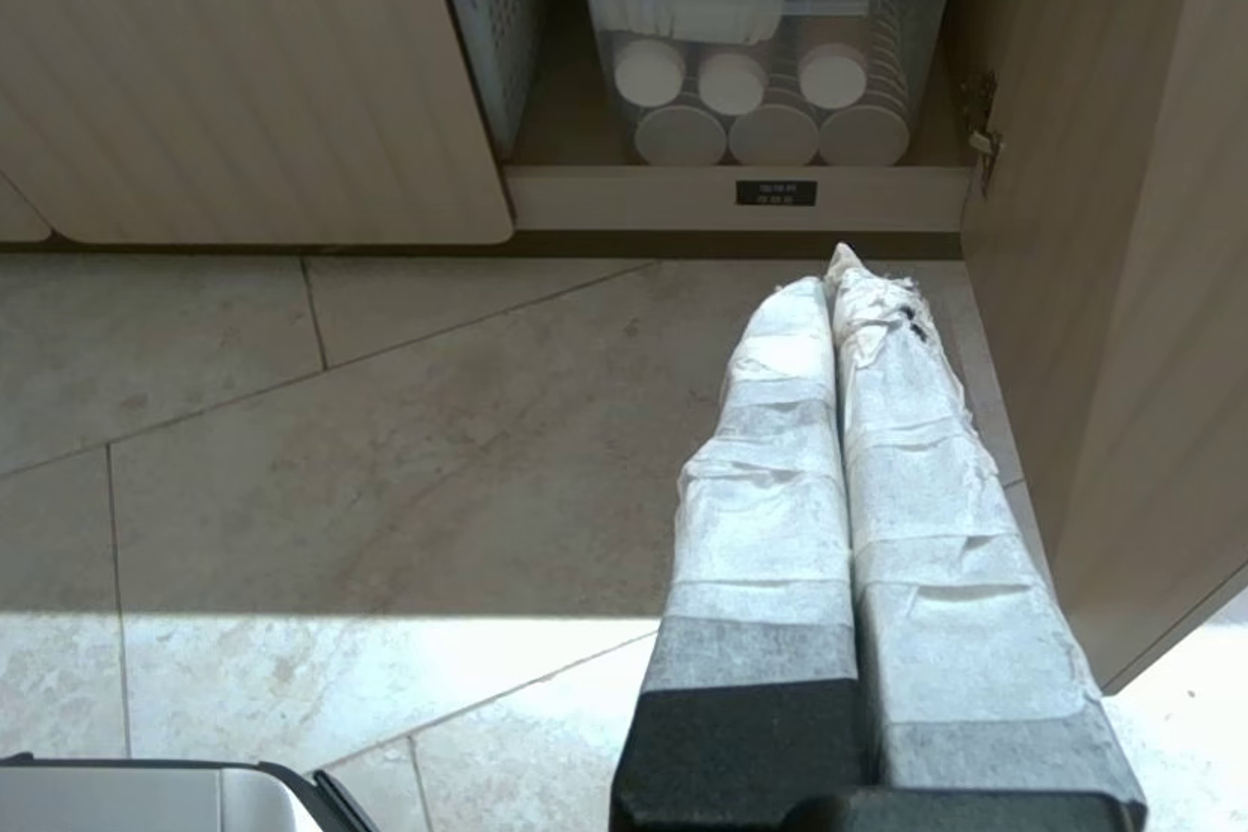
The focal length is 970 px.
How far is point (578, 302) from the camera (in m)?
0.922
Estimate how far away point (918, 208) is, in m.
0.877
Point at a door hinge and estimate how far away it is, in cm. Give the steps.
Location: (978, 89)
Edge pixels: (975, 75), (988, 186)
Apparent size = sqrt((988 - 975)**2 + (186 - 75)**2) = 112 px
True size ~ 9.6 cm
Distance from the camera = focal length * true size / apparent size = 970 * 9.6 / 112 = 83.1 cm
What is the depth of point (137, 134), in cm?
78.2
